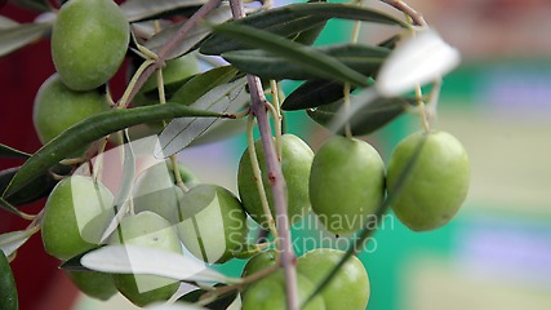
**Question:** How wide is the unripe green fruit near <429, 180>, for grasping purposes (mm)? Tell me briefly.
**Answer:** To grasp the unripe green fruit near <429, 180>, the gripper must open about 19mm.

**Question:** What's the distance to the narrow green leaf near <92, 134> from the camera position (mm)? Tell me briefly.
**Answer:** The depth of the narrow green leaf near <92, 134> is 304mm.

